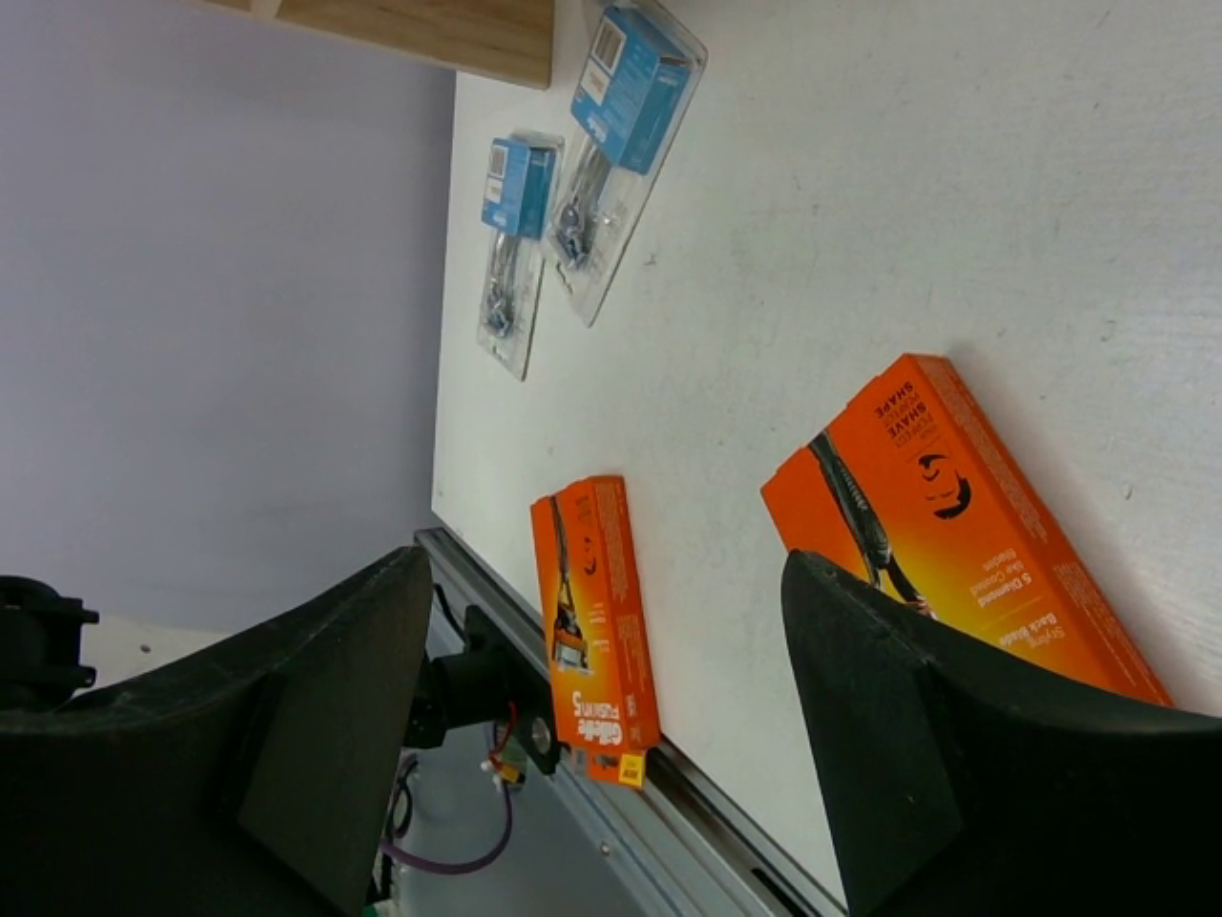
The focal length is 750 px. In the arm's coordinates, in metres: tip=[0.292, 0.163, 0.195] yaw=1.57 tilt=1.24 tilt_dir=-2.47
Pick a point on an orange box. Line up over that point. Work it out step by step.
Orange box: at (604, 702)
Going straight down, the gripper lands at: (1110, 506)
Offset right in the image ≈ -0.288 m
Offset up in the image ≈ -0.151 m
Image right, in the arm's axes = (cos(yaw), sin(yaw)) = (cos(1.57), sin(1.57)) = (0.001, 1.000)
Image up, in the arm's axes = (-sin(yaw), cos(yaw)) = (-1.000, 0.001)
Move = offset right × image right + offset up × image up = -0.288 × (0.001, 1.000) + (-0.151) × (-1.000, 0.001) = (0.151, -0.288) m
Target = tip + move = (0.292, 0.163) + (0.151, -0.288) = (0.443, -0.125) m
Distance to move = √(0.151² + (-0.288)²) = 0.325 m
Lined up before the move (within 0.02 m)? 0.325 ≥ 0.02, so no
